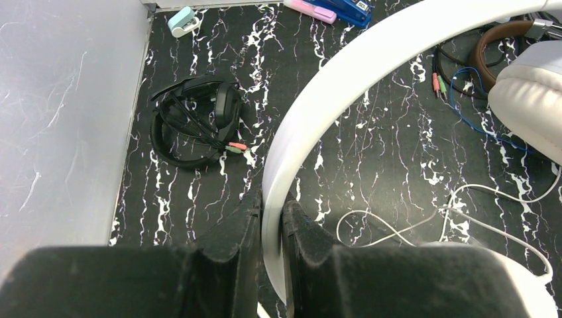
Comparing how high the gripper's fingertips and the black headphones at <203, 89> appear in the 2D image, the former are lower.
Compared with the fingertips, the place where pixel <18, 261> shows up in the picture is lower.
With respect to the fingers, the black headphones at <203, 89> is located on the left.
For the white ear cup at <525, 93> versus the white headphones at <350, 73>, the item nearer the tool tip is the white headphones.
